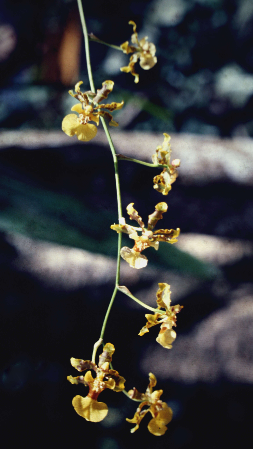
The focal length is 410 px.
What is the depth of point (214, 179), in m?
0.214
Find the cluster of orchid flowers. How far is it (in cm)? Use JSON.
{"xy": [128, 255], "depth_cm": 15.8}
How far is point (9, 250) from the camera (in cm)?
19.9
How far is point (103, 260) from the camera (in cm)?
20.6
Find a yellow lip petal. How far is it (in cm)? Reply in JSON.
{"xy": [90, 408], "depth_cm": 15.4}
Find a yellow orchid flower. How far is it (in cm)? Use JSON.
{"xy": [95, 384], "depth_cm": 15.3}
